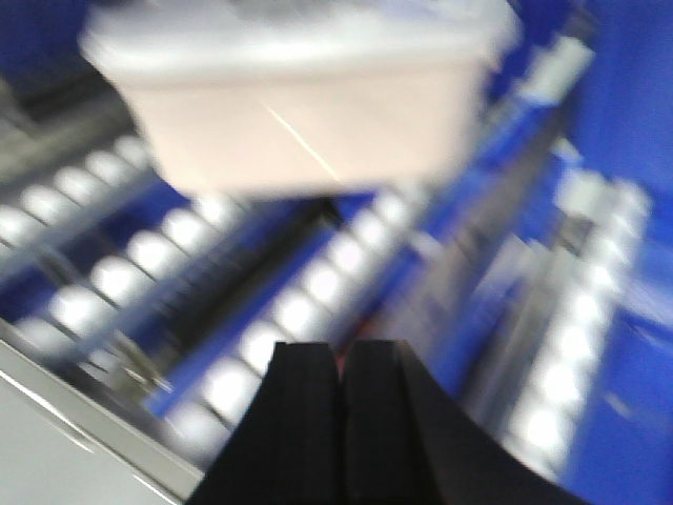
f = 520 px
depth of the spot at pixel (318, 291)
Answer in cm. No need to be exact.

38 cm

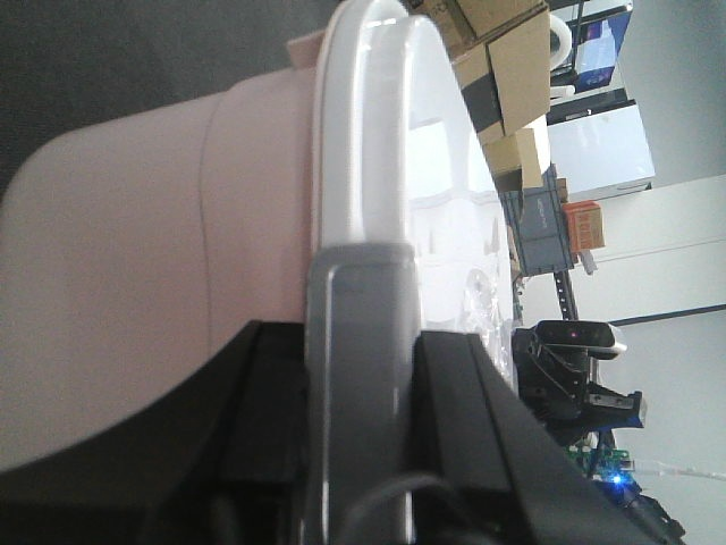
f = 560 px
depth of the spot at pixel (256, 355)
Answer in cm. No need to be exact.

10 cm

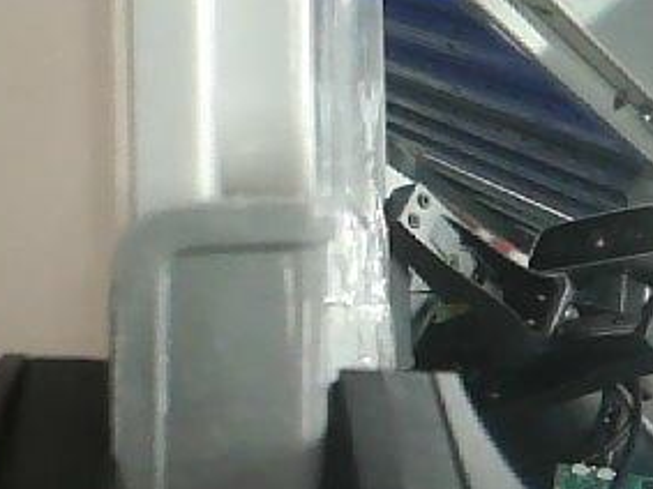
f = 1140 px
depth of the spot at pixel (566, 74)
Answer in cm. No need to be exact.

83 cm

